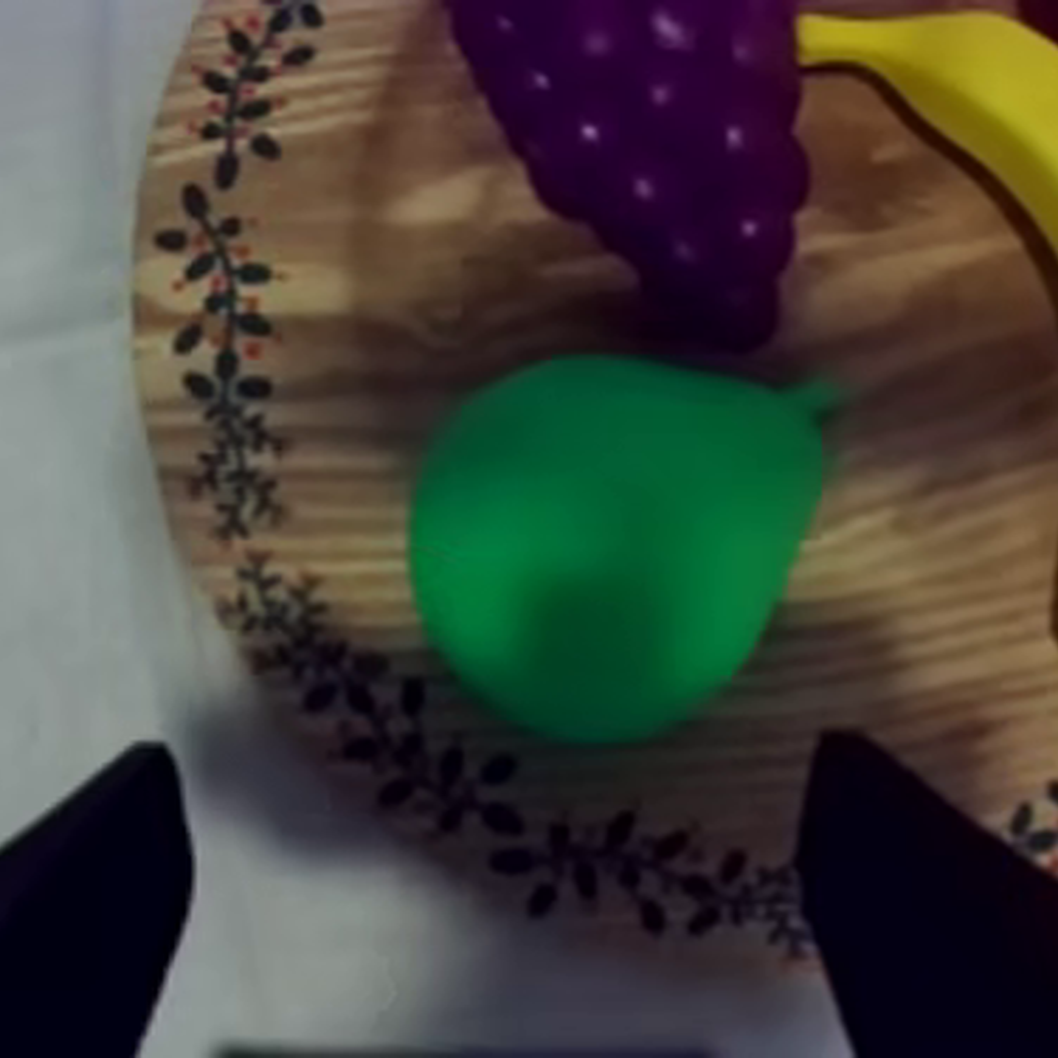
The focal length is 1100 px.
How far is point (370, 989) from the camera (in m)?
0.22
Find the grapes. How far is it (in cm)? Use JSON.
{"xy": [642, 130], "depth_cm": 18.2}
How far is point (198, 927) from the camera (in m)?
0.22
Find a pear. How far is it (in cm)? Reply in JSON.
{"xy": [612, 541], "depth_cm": 16.6}
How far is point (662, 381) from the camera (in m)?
0.17
